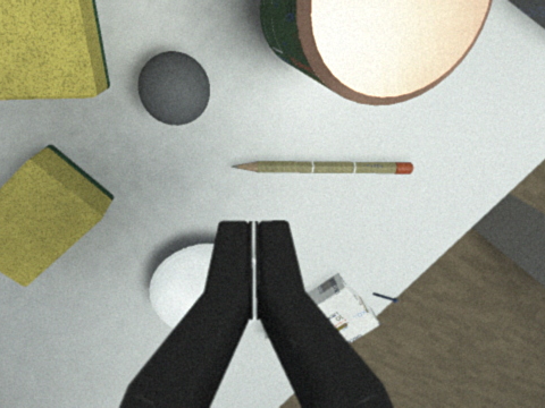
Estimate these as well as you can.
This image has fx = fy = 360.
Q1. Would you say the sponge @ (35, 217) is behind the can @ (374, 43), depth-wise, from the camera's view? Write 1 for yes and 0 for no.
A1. 1

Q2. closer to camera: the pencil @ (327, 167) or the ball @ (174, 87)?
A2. The ball, by the look of it.

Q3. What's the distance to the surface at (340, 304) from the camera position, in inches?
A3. I'd estimate 12.3 inches.

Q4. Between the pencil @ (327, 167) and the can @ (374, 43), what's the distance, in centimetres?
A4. About 14.6 centimetres, straight-line.

